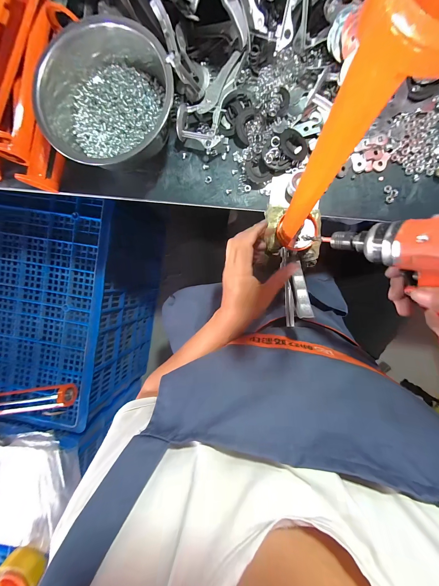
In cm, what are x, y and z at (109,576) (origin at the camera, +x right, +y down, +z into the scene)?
(-6.9, 17.6, 13.6)

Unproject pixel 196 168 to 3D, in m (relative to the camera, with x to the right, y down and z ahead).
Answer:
(-0.036, -0.200, 0.352)

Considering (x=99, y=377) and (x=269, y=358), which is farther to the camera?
(x=99, y=377)

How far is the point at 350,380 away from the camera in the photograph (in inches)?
9.58

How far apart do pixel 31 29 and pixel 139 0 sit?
0.168 m

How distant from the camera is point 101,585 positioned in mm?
133

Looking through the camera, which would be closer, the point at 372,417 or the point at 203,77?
the point at 372,417

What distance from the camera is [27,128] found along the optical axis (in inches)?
13.30

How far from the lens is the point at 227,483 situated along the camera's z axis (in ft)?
0.568

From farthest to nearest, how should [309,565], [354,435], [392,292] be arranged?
1. [392,292]
2. [354,435]
3. [309,565]

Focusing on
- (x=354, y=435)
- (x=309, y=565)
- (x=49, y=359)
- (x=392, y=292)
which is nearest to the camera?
(x=309, y=565)

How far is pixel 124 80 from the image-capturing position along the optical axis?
329 mm

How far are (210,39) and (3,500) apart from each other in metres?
1.231

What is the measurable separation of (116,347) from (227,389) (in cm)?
59.5

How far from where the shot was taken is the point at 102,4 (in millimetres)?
330

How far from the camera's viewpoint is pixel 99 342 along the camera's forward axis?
2.009ft

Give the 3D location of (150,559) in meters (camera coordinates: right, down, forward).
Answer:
(-0.046, 0.178, 0.146)

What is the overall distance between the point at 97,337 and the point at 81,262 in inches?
8.08

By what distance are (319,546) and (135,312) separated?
0.794 meters

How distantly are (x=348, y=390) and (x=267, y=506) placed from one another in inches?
5.34

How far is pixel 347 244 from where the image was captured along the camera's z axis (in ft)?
0.754

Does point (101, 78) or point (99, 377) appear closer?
point (101, 78)

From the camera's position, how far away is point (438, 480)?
0.160 m
